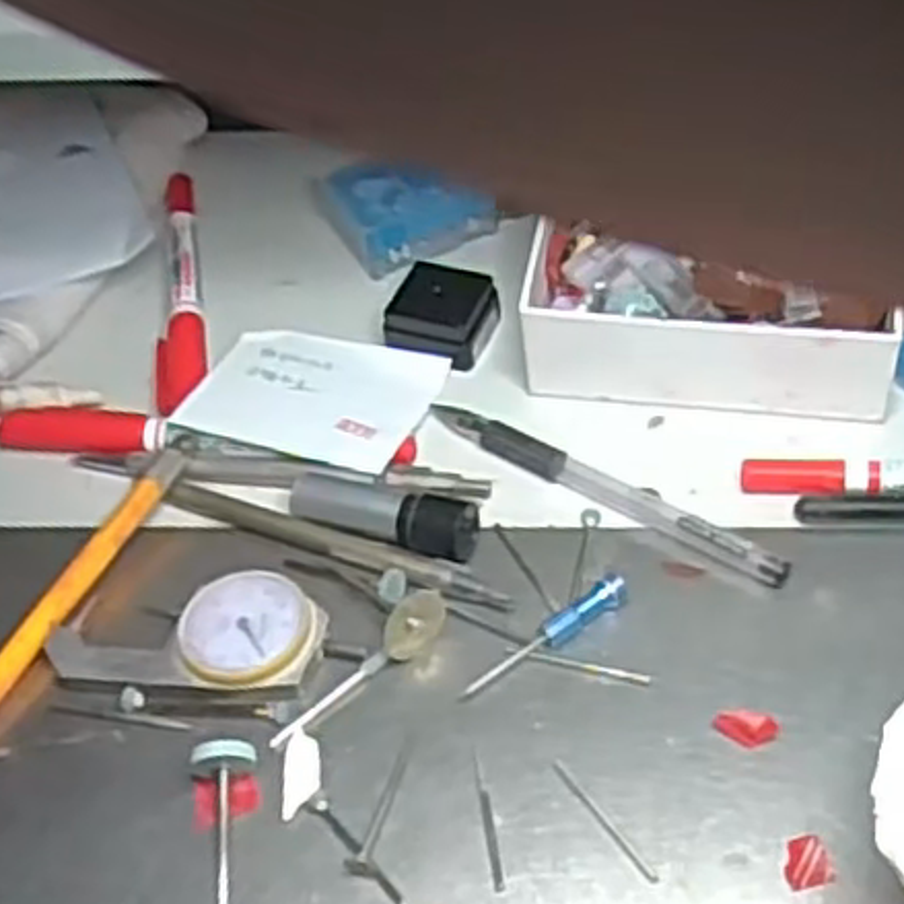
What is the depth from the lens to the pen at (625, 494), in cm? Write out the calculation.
Edge pixels: (432, 405), (787, 578)
True span parallel to the image plane ≈ 12.7 cm
Apparent span = √((787 - 432)² + (578 - 405)²) = 395 px
Focal length ≈ 1270 px
Depth = focal length · true span / apparent span = 1270 · 12.7 / 395 = 40.8 cm
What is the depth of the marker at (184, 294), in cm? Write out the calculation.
Edge pixels: (181, 171), (172, 413)
True span parallel to the image plane ≈ 9.0 cm
Apparent span = √((181 - 172)² + (413 - 171)²) = 242 px
Depth = focal length · true span / apparent span = 1270 · 9.0 / 242 = 47.2 cm
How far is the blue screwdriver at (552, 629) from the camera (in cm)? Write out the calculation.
Edge pixels: (462, 693), (626, 586)
True span parallel to the image plane ≈ 5.8 cm
Apparent span = √((626 - 462)² + (693 - 586)²) = 196 px
Depth = focal length · true span / apparent span = 1270 · 5.8 / 196 = 37.6 cm
